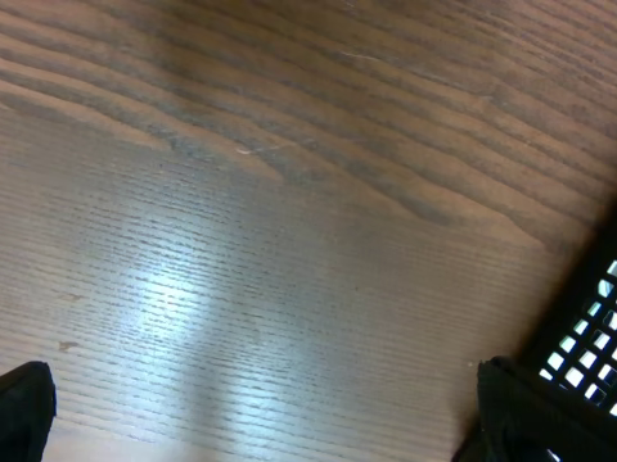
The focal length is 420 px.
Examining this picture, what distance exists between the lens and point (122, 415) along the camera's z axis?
0.244 m

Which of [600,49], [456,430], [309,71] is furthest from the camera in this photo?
[456,430]

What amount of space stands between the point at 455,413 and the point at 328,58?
0.237m

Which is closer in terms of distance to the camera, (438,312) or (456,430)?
(438,312)

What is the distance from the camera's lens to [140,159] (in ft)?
0.668

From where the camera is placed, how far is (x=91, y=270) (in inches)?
8.49

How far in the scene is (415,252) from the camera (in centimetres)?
24.3

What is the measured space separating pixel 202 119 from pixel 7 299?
0.472 ft

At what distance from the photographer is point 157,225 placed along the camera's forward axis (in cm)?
21.4

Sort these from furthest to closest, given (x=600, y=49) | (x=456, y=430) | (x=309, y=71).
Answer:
(x=456, y=430), (x=600, y=49), (x=309, y=71)

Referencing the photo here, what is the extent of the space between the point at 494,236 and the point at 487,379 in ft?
0.560

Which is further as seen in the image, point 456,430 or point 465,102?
point 456,430

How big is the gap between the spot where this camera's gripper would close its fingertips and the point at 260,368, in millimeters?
164

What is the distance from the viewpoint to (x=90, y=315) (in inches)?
8.76

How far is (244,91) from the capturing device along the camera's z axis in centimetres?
20.3

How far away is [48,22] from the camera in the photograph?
180 mm

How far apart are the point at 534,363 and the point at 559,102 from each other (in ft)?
0.515

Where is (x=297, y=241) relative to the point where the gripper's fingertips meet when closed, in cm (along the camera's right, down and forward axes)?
(0.1, -2.8, 13.5)

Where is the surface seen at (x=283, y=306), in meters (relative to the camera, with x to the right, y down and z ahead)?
(-0.015, 0.043, 0.240)

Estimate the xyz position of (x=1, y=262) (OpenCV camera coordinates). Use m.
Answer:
(-0.161, 0.016, 0.206)

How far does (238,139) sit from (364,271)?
0.102 meters

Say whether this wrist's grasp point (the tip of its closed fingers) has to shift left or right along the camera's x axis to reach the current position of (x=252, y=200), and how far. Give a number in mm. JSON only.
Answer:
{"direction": "left", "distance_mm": 22}

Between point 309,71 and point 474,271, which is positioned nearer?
point 309,71

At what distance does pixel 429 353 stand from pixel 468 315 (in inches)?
1.32

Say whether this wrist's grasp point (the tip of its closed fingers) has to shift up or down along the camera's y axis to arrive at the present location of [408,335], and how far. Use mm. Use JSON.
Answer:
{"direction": "down", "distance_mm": 30}

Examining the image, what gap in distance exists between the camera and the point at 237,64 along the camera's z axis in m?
0.198

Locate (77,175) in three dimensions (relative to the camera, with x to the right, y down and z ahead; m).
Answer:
(-0.116, -0.028, 0.200)
